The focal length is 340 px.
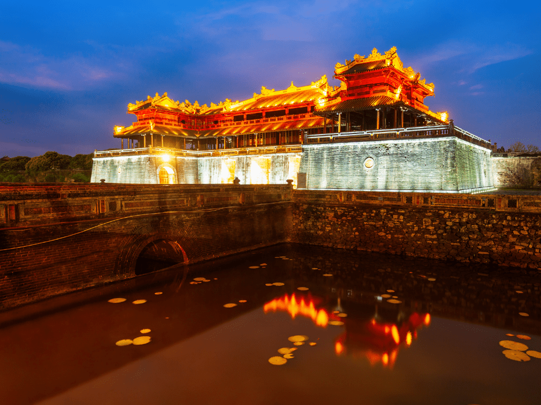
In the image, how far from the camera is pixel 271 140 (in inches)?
1237

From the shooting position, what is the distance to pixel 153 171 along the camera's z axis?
1095 inches

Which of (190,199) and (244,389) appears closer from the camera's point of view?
(244,389)

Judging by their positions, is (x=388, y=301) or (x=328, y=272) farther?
(x=328, y=272)

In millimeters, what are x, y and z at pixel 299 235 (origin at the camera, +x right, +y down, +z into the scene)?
(1432, 1652, 17031)

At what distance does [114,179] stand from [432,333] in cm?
2988

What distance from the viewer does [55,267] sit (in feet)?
27.9

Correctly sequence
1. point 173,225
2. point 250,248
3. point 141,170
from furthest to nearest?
point 141,170 → point 250,248 → point 173,225

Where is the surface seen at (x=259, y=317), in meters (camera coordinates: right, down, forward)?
(-0.25, 2.70, 8.03)

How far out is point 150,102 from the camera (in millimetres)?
34500

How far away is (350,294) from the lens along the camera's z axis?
32.2ft

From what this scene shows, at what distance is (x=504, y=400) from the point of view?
17.0ft

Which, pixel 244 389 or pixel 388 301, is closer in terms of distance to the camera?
pixel 244 389

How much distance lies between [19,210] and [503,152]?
93.8 feet

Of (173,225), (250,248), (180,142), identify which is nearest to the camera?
(173,225)

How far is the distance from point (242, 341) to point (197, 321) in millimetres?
1401

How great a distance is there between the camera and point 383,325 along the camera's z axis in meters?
7.74

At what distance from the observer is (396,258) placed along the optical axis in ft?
45.4

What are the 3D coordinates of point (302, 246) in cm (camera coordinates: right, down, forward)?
(151, 209, 1634)

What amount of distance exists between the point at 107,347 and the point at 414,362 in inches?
224

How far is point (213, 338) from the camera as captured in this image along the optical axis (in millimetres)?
6973

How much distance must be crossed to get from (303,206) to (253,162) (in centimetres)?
1156

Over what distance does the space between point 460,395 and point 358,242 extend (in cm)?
1017
